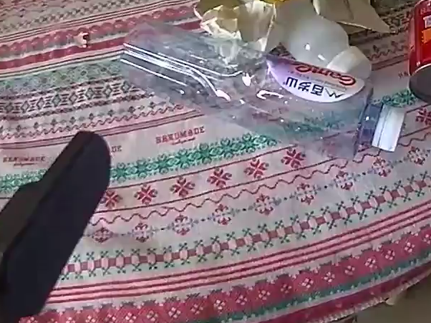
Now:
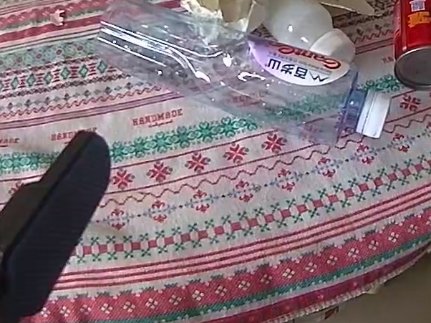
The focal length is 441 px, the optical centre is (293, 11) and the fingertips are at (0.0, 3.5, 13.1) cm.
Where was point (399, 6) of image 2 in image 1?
[413, 23]
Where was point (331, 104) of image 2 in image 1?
[348, 119]
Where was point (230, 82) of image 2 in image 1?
[250, 100]
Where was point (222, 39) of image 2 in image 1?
[241, 59]
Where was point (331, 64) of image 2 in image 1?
[346, 81]
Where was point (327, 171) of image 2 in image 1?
[345, 184]
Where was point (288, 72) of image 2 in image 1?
[305, 90]
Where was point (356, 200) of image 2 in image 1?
[373, 211]
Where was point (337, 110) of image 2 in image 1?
[353, 125]
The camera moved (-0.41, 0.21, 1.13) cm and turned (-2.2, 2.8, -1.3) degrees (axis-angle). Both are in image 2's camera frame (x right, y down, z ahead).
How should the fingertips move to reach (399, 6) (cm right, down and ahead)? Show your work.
In image 1: (413, 23)
Lens distortion: small
Corrected for the turn = (413, 23) rotated by (2.2, -2.8, 1.3) degrees = (390, 8)
Shift in x = 390 - 399 = -9 px, too small to triangulate
Depth by eye: about 37.1 cm
Right of the camera: about 9.1 cm
Down from the camera: about -0.4 cm
From the fingertips = (right, down, depth) - fingertips = (9.1, -0.4, 37.1) - (0.0, 3.5, 13.1) = (9.1, -3.9, 24.0) cm
Would the fingertips close on that exact spot? no
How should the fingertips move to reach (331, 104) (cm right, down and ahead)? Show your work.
In image 1: (348, 119)
Lens distortion: small
Corrected for the turn = (348, 119) rotated by (2.2, -2.8, 1.3) degrees = (324, 102)
Shift in x = 324 - 331 = -7 px, too small to triangulate
Depth by eye: about 28.1 cm
Right of the camera = (x - centre x) * depth / focal length = (331 - 293) * 28.1 / 441 = 2.4 cm
Down from the camera = (y - centre y) * depth / focal length = (104 - 11) * 28.1 / 441 = 5.9 cm
From the fingertips = (right, down, depth) - fingertips = (2.4, 5.9, 28.1) - (0.0, 3.5, 13.1) = (2.4, 2.4, 15.0) cm
Would the fingertips close on that exact spot? no
